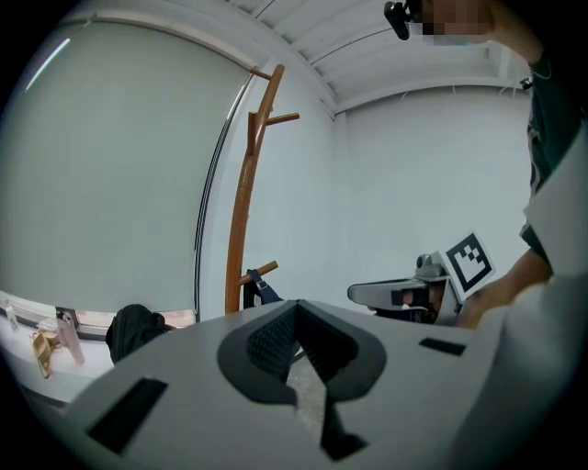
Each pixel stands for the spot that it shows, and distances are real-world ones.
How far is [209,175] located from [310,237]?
0.783 m

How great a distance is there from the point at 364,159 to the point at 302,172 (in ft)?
2.102

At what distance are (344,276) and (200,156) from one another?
1.323 metres

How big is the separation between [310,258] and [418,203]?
0.961 m

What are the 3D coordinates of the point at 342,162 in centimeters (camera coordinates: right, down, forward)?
(45.2, -69.5, 119.7)

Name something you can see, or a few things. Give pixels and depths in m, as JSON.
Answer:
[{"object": "rack", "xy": [242, 212], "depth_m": 0.246}]

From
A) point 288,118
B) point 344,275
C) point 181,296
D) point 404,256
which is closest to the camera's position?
point 288,118

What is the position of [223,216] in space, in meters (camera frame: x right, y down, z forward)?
(-0.313, -0.085, 0.568)

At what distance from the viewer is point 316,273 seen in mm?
1128

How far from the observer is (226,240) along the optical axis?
58.0 centimetres

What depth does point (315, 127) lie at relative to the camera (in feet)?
3.409

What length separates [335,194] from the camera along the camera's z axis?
121.9cm

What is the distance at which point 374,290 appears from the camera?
0.159m

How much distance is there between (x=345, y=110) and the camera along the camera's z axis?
1.206 metres

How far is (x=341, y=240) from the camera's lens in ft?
3.823

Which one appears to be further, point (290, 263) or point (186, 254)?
point (290, 263)

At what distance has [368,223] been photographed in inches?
41.52

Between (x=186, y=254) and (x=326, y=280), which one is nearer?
(x=186, y=254)
